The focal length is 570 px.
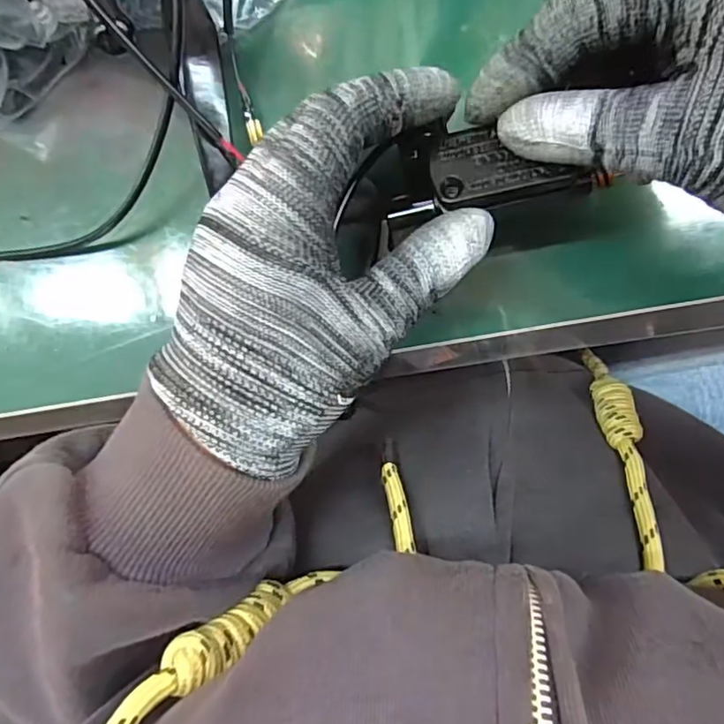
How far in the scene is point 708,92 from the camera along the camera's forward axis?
0.441 ft

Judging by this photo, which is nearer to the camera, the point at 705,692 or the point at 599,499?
the point at 705,692

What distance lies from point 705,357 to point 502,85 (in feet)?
1.085

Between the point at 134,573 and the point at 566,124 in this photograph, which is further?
the point at 134,573

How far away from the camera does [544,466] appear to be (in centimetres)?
26.9

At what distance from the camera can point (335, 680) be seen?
16.2cm

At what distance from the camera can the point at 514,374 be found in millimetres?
296

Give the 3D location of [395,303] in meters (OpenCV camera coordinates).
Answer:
(0.012, -0.020, 0.184)

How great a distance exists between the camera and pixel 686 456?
12.22 inches

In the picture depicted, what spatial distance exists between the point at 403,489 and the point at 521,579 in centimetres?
10.0

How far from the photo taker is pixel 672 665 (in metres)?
0.145

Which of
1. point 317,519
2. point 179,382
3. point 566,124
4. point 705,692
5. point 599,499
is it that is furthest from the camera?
point 317,519

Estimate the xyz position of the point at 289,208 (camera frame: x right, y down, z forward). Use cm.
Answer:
(-2.1, -4.6, 16.8)

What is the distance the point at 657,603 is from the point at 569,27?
171 mm

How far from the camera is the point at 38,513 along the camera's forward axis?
201mm

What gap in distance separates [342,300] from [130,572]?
114 millimetres

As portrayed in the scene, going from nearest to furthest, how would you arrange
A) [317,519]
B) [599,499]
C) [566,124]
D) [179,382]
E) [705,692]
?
1. [705,692]
2. [566,124]
3. [179,382]
4. [599,499]
5. [317,519]

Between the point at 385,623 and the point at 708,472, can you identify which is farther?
the point at 708,472

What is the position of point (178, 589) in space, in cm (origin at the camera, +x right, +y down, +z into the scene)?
(-5.9, 7.4, 19.9)

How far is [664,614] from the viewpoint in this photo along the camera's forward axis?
0.158 metres

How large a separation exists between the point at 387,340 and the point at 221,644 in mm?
116

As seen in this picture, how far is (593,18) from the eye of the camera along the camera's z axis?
0.496 ft

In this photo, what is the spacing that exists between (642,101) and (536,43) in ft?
0.127
